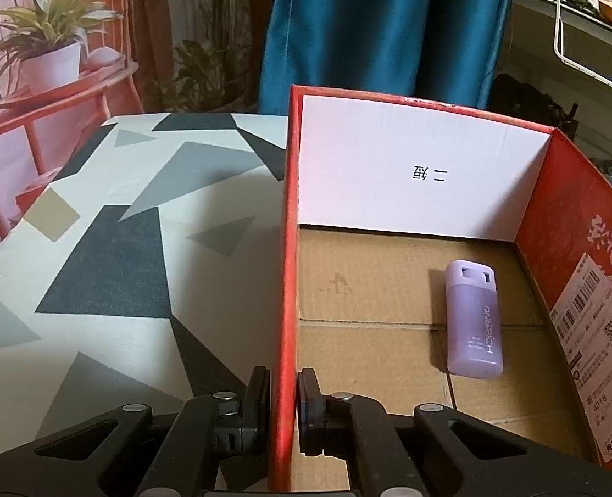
> Which has more distance from the camera: point [31, 290] or point [552, 83]?
point [552, 83]
> Could you check if point [203, 216] is closer to the camera than 50 cm?
yep
> Depth of point [84, 137] from the viewer, in cm? Number only.
82.1
> Estimate how far from the lens point [348, 253] is. (in cm) Number only.
32.9
> distance from camera to point [346, 8], in cm? Number only.
44.4
> Depth to point [259, 221], please. (in cm) Number only.
35.8
> Point [203, 216] and point [84, 137]: distance, in cm? Number only.
66.2
